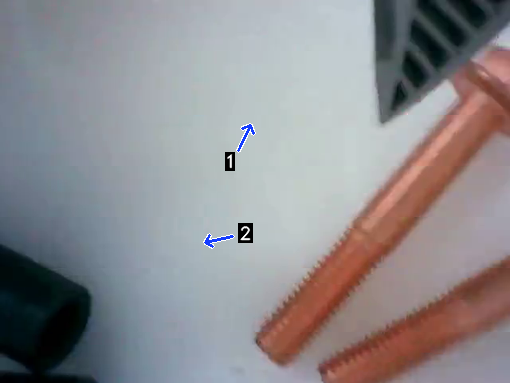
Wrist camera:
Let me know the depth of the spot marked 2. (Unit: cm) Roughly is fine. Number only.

18

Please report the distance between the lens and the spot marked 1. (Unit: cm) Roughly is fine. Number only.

16

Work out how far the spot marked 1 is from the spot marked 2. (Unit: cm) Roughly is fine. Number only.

6

